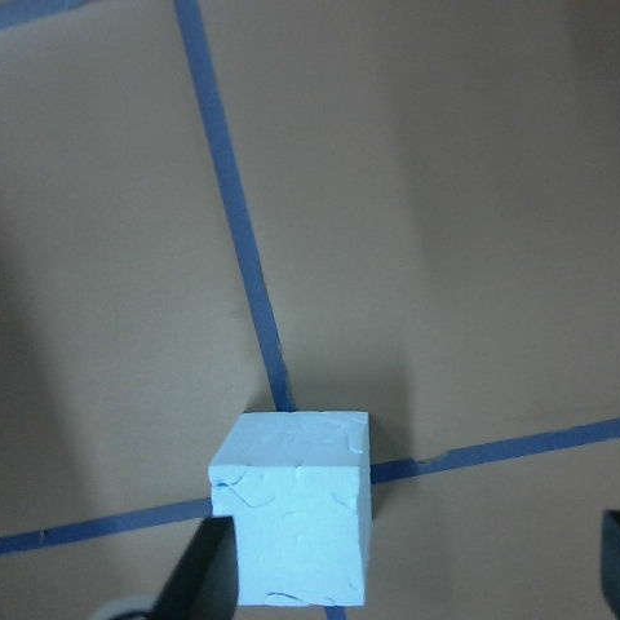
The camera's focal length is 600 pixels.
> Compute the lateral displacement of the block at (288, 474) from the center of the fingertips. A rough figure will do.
Close to 4 centimetres to the left.
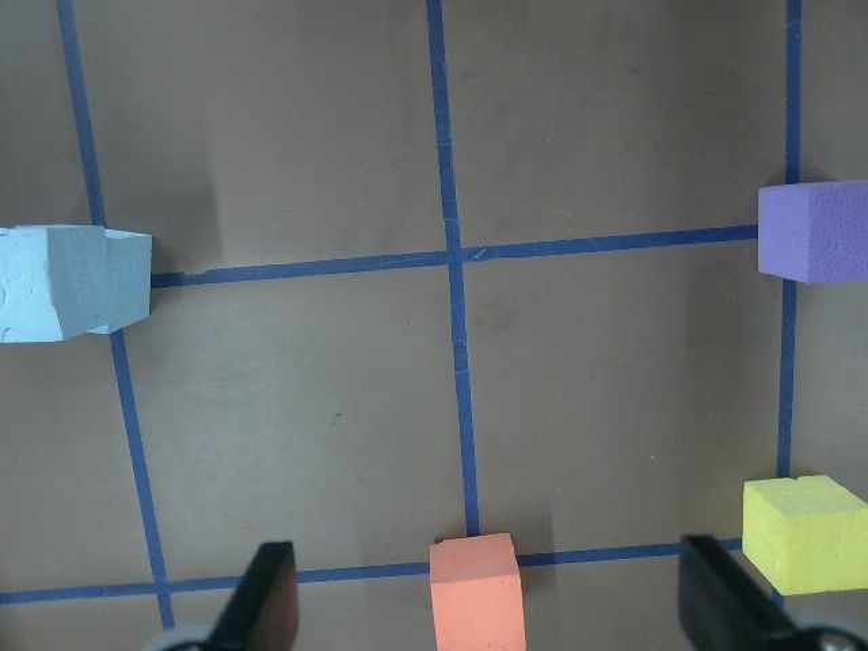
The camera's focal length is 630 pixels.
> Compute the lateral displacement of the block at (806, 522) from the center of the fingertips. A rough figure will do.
Close to 23 centimetres to the right.
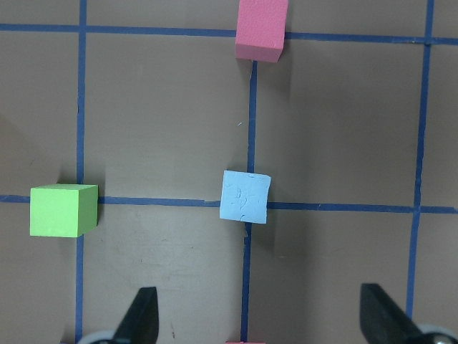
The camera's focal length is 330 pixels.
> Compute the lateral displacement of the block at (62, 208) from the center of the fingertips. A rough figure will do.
Close to 22 centimetres to the left.
